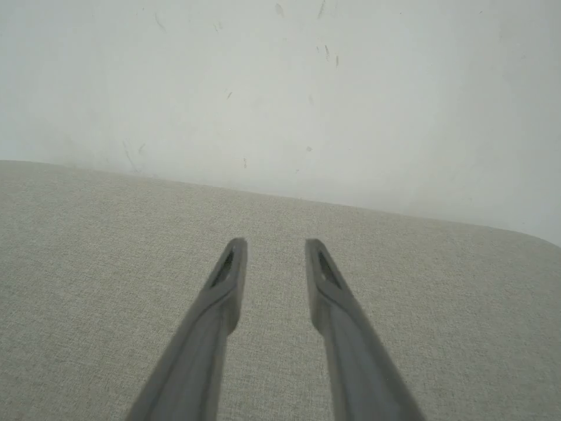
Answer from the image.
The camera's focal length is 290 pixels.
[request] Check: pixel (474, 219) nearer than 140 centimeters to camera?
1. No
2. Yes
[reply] 2. Yes
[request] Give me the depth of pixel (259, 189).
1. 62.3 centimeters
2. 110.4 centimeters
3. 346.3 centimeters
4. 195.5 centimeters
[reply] 1. 62.3 centimeters
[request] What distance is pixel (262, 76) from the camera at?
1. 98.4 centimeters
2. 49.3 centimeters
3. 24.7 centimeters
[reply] 2. 49.3 centimeters
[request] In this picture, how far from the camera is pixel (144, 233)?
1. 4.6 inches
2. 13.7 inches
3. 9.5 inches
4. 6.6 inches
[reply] 2. 13.7 inches
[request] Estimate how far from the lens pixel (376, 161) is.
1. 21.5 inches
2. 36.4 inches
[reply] 1. 21.5 inches
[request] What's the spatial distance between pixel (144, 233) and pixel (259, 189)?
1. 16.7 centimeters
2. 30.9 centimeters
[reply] 2. 30.9 centimeters
